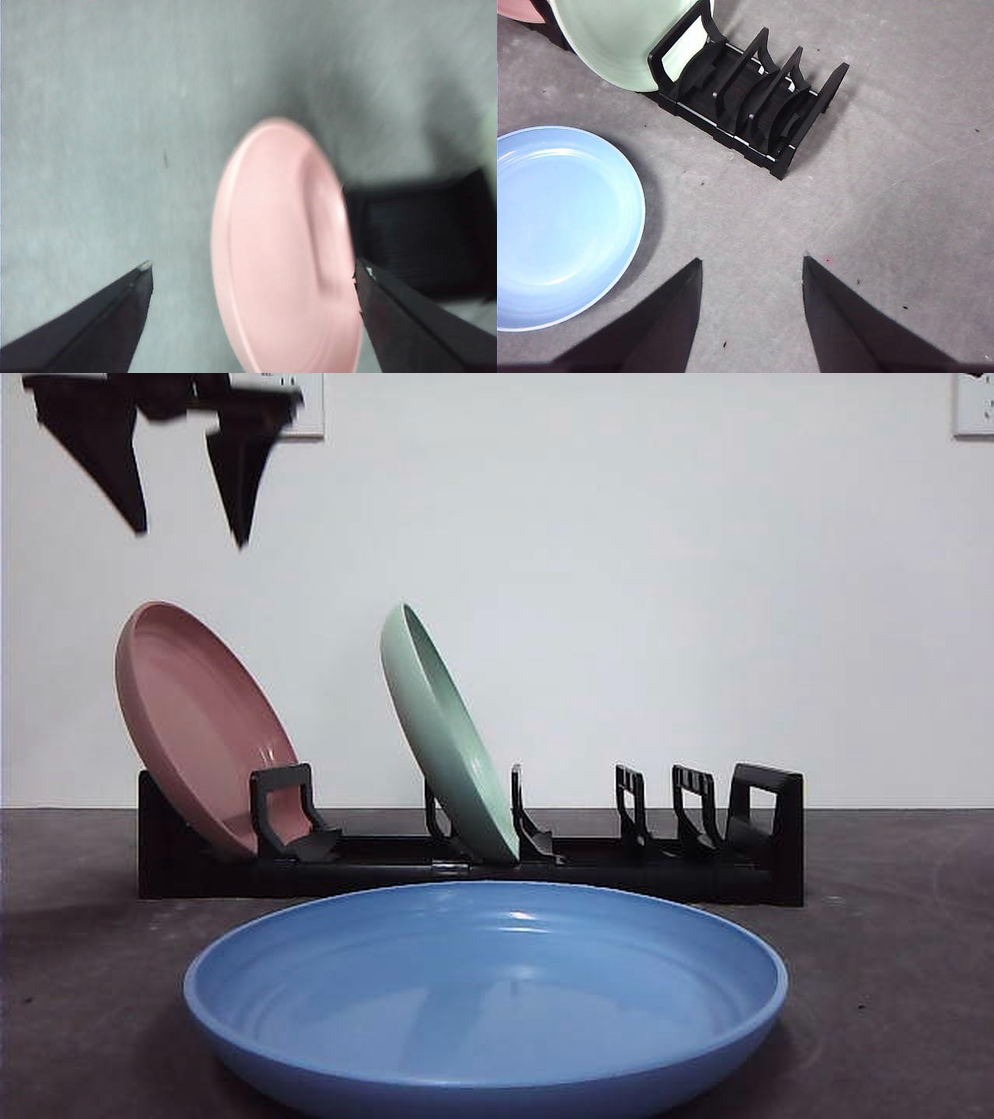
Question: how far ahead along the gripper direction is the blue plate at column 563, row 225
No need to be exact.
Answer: About 210mm.

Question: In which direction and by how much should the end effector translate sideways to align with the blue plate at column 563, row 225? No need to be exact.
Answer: 189mm to the left.

